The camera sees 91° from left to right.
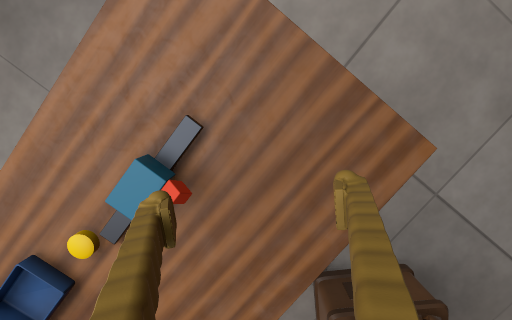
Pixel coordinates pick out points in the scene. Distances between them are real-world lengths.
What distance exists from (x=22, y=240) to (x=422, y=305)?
1.371 metres

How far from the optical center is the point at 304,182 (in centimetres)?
46.9

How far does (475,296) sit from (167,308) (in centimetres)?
175.4

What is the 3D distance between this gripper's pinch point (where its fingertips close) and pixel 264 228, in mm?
273

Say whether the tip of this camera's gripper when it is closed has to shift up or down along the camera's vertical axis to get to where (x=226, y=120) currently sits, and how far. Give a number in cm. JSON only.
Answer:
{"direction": "up", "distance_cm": 10.7}

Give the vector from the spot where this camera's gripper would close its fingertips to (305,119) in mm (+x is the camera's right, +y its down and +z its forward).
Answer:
(89, -109, 217)

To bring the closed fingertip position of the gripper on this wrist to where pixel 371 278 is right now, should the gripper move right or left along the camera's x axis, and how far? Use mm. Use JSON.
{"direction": "right", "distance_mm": 45}

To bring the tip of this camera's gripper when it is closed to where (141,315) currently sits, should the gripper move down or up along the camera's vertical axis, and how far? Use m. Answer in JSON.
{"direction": "down", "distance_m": 0.019}

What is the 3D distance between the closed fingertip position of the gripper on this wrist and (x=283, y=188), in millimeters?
247

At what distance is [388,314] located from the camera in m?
0.077

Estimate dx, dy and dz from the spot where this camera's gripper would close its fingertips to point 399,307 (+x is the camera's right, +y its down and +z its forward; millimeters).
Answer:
(46, 8, -152)

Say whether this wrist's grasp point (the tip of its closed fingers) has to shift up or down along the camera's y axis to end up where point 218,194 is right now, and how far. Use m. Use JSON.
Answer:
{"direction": "down", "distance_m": 0.027}

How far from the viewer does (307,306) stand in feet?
4.759

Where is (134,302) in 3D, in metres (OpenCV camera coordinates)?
(-0.046, 0.054, 0.097)

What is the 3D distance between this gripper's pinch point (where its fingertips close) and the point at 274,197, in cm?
24.9

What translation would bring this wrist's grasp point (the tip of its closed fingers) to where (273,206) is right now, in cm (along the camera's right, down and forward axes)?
(3.5, 5.0, 24.7)

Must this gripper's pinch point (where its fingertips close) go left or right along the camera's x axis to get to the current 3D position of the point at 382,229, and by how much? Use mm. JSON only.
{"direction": "right", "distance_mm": 66}

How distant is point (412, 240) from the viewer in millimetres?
1374

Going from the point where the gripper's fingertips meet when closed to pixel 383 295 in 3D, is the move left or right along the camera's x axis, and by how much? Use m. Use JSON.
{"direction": "right", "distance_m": 0.044}

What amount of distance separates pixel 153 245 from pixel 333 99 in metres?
0.386
